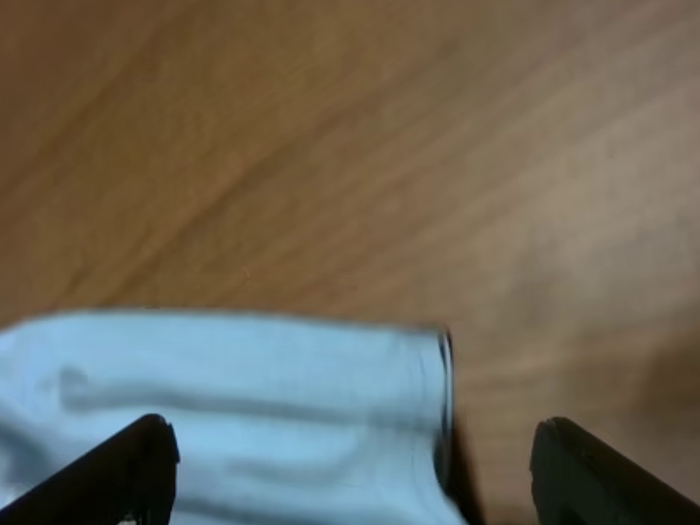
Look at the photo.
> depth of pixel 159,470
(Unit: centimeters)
8.9
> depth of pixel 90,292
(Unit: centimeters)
33.4
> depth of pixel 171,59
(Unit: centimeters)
29.3
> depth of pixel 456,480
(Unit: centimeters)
21.7
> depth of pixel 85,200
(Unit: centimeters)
33.5
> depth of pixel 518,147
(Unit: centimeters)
20.0
